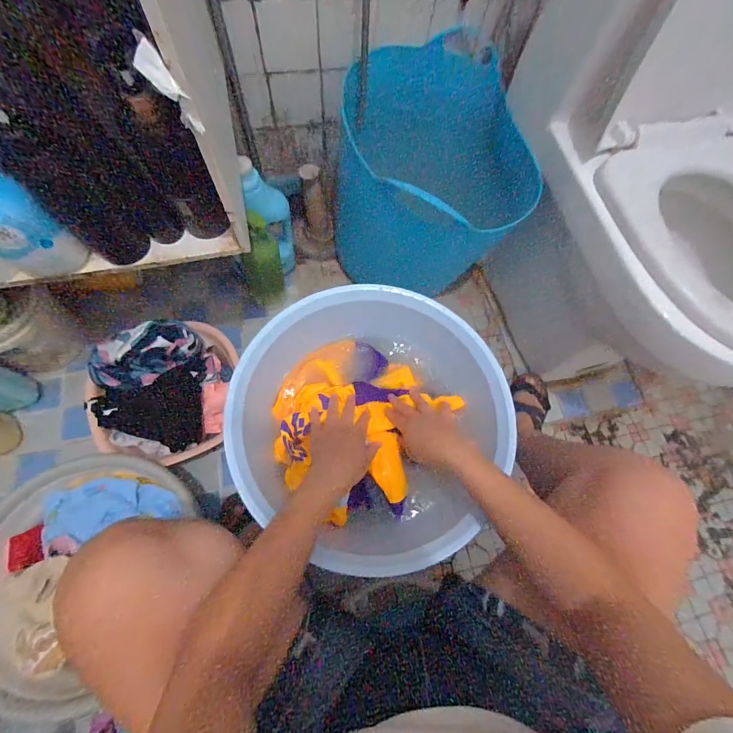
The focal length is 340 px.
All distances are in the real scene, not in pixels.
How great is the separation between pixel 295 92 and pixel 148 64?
1.946ft

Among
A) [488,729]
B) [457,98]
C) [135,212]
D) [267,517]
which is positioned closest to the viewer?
[488,729]

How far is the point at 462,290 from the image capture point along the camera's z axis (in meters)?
0.931

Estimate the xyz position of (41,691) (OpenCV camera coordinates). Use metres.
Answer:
(-0.518, 0.519, 0.537)

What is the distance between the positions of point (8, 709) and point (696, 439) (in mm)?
1445

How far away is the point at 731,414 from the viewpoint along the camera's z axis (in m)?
0.862

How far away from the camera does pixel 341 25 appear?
0.669m

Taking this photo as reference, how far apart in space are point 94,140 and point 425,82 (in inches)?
25.92

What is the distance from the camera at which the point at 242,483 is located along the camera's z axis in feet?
1.389

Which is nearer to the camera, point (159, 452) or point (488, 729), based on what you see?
point (488, 729)

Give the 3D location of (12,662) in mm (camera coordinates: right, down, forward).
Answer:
(-544, 456, 517)

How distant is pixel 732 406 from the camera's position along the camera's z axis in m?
0.870

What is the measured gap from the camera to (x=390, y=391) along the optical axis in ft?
1.893

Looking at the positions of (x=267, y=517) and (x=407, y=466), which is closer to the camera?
(x=267, y=517)

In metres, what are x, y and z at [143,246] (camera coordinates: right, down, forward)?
(-0.322, -0.173, 0.485)

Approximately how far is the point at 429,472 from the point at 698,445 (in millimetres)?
765

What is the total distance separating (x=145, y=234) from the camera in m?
0.480

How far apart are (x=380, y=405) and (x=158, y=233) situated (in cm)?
41.9

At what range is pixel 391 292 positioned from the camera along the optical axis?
543 mm

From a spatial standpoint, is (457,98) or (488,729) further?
(457,98)

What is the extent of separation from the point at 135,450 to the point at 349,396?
44.6cm

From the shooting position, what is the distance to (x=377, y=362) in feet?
1.981

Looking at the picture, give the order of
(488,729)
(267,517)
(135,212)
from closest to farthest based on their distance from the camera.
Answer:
(488,729)
(267,517)
(135,212)
